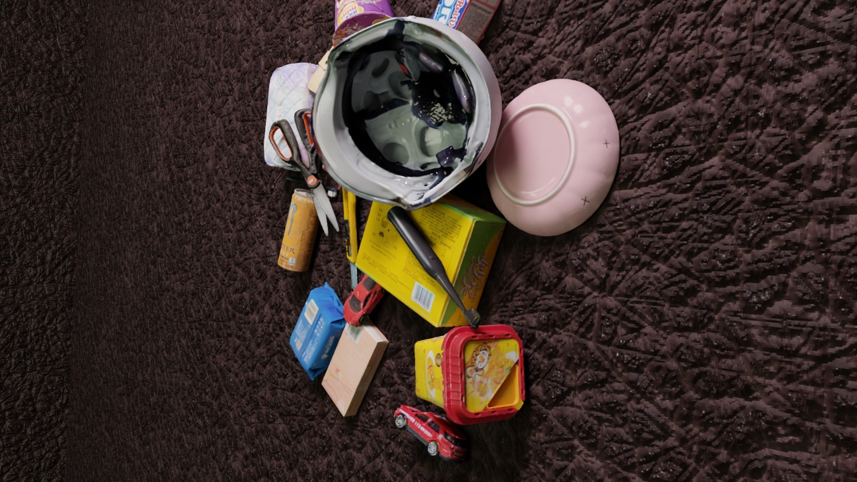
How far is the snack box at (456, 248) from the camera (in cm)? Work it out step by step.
Opposite edges: (362, 234), (487, 277)
Physical span parallel to the image plane ≈ 18.8 cm
Span in pixels = √((487 - 362)² + (277 - 234)²) = 132 px
Focal length ≈ 610 px
Distance = focal length × physical span / span in pixels = 610 × 18.8 / 132 = 86.9 cm
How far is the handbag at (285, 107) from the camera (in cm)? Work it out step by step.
Opposite edges: (294, 63), (284, 169)
Physical span parallel to the image plane ≈ 19.8 cm
Span in pixels = √((294 - 284)² + (169 - 63)²) = 106 px
Distance = focal length × physical span / span in pixels = 610 × 19.8 / 106 = 113.9 cm
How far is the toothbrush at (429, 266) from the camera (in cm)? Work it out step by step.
Opposite edges: (392, 207), (477, 327)
Physical span parallel to the image plane ≈ 18.8 cm
Span in pixels = √((477 - 392)² + (327 - 207)²) = 147 px
Distance = focal length × physical span / span in pixels = 610 × 18.8 / 147 = 78.0 cm
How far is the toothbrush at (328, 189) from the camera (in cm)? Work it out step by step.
Opposite edges: (285, 179), (338, 192)
Physical span parallel to the image plane ≈ 10.2 cm
Span in pixels = √((338 - 285)² + (192 - 179)²) = 55 px
Distance = focal length × physical span / span in pixels = 610 × 10.2 / 55 = 113.1 cm
